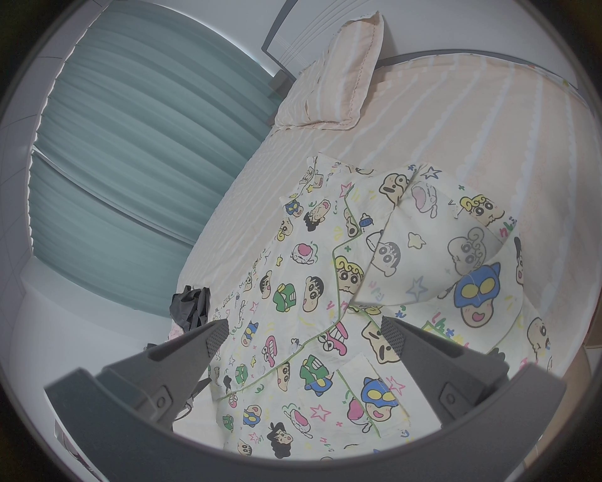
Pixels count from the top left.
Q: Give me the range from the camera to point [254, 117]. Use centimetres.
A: 115.9
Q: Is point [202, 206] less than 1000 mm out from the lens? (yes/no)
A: No
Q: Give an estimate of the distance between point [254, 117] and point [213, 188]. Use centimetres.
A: 72.0
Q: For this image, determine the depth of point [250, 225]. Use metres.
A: 0.499
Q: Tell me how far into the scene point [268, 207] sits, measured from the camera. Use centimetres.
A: 45.8
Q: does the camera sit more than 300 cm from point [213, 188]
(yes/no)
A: No
